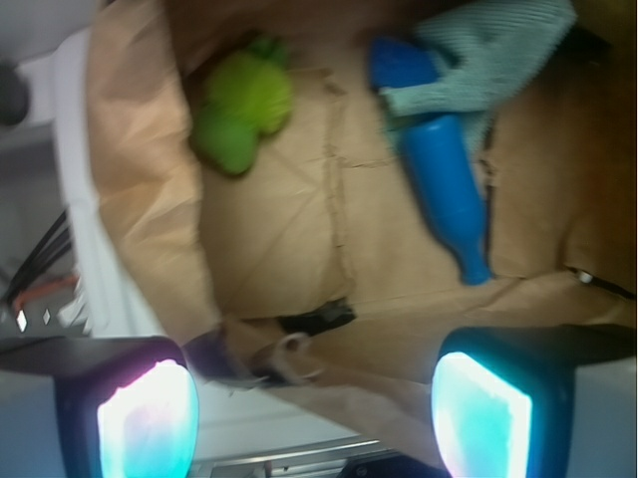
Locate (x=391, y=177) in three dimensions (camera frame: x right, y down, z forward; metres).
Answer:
(0.057, -0.043, 0.213)

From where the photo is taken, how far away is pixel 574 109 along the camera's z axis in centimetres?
19.9

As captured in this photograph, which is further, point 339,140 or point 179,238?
point 339,140

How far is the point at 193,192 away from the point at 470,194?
161 mm

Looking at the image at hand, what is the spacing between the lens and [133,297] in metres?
0.209

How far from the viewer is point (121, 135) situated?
9.8 centimetres

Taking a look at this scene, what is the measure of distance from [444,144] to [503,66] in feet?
0.158

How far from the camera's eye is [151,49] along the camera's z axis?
0.310 feet

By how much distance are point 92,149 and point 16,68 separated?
19.7cm

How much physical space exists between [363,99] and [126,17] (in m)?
0.147

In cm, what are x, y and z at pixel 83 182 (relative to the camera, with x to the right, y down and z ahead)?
(-14.0, -3.9, 20.2)

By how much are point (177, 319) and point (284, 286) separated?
12.5 centimetres

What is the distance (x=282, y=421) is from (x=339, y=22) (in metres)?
0.255

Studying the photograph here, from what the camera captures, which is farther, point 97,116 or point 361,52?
point 361,52

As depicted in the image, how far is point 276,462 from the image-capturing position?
22.4 centimetres

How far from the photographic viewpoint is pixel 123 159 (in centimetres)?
9.9

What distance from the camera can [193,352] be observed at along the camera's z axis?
3.68 inches

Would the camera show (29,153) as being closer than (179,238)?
No

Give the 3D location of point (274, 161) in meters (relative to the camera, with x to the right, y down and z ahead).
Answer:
(-0.018, -0.052, 0.208)

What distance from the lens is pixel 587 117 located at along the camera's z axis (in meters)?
0.193

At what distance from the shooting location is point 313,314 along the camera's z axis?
215mm
